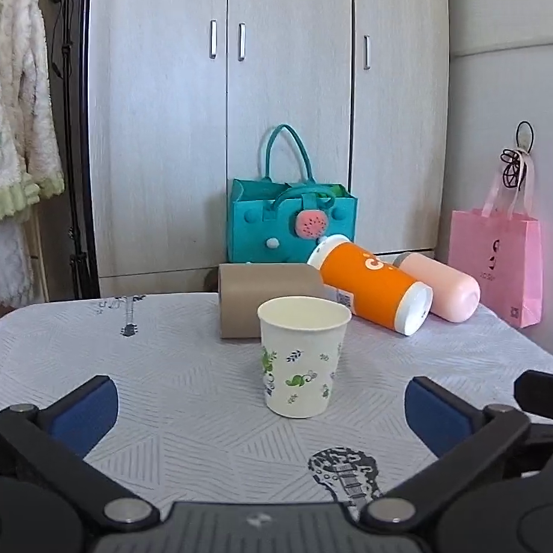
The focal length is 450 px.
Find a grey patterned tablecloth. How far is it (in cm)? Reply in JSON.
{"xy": [161, 373], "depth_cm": 38.7}
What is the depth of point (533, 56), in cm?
85.9
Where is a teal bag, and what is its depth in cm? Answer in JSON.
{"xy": [290, 220], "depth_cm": 97.4}
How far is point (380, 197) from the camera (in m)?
1.259
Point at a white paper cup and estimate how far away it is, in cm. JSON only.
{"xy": [302, 364], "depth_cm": 31.4}
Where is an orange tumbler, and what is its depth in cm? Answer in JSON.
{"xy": [372, 286], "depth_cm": 47.1}
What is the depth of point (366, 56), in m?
1.100
